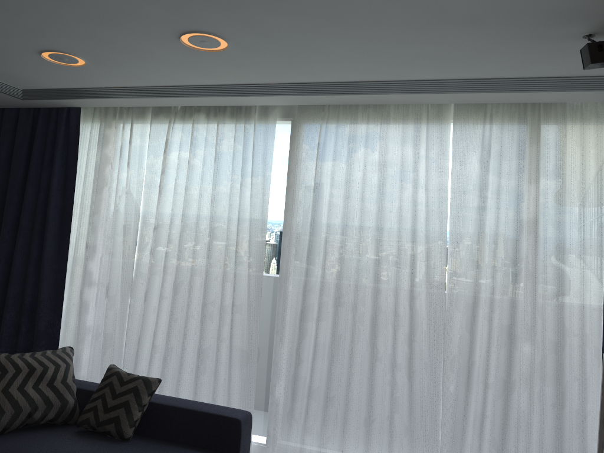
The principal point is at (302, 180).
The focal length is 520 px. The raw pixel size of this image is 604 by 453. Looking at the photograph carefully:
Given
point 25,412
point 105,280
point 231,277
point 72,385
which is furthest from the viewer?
point 105,280

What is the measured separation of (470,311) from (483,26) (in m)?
1.83

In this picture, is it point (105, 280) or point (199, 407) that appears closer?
point (199, 407)

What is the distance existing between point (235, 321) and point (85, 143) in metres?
2.04

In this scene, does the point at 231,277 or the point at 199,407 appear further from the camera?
the point at 231,277

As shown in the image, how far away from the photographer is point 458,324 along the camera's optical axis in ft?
11.0

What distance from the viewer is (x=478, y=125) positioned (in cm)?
350

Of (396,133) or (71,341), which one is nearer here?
(396,133)

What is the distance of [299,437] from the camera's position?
355 centimetres

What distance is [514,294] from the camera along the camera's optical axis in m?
3.23

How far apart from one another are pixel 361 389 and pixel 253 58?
7.43 ft

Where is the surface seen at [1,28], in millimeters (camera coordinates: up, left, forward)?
(800, 1589, 2754)

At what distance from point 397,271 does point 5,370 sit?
2509 mm

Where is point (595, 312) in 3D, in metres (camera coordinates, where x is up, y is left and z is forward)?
(-0.80, -1.77, 3.14)

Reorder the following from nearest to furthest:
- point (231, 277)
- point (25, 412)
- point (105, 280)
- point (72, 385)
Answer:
point (25, 412) → point (72, 385) → point (231, 277) → point (105, 280)

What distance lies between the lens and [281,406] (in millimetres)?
3615

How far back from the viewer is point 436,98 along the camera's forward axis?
341 centimetres

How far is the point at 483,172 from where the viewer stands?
3.38 metres

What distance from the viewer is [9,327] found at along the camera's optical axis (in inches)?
170

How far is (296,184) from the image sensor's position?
380 centimetres

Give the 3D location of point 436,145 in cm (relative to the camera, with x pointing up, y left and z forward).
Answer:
(24, -92, 354)

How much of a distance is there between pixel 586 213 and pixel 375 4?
2020mm

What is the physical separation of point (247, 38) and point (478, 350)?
2.37 metres
